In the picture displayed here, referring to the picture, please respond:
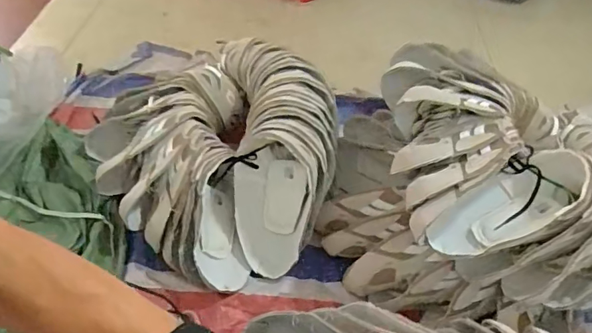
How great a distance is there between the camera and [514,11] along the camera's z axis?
1.557 meters

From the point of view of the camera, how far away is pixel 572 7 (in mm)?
1598

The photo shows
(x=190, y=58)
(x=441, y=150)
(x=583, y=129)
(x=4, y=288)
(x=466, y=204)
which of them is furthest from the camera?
(x=190, y=58)

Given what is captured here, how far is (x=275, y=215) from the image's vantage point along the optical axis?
33.20 inches

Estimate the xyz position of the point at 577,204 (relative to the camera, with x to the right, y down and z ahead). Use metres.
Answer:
(0.375, 0.051, 0.631)

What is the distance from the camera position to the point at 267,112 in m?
0.860

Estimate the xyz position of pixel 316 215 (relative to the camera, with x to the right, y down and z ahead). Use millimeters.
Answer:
(36, 86, 831)

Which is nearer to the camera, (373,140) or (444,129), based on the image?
(444,129)

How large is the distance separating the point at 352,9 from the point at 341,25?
10.3 cm

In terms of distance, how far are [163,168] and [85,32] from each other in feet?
2.857

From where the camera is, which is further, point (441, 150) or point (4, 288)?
point (441, 150)

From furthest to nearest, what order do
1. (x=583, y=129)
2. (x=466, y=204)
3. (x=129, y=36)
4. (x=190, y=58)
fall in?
(x=129, y=36) > (x=190, y=58) > (x=583, y=129) > (x=466, y=204)

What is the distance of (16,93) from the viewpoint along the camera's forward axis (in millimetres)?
964

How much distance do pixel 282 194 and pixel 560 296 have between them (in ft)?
1.509

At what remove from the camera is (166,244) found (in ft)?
2.505

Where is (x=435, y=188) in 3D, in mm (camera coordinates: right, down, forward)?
(197, 31, 668)

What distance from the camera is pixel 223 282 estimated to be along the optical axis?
78.8 centimetres

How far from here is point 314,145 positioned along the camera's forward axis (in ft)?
2.673

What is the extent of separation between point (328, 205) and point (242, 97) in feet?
1.014

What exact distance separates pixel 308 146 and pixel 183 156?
0.724 ft

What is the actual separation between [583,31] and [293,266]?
4.176 feet

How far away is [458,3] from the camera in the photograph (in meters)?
1.580

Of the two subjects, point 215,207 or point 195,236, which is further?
point 215,207
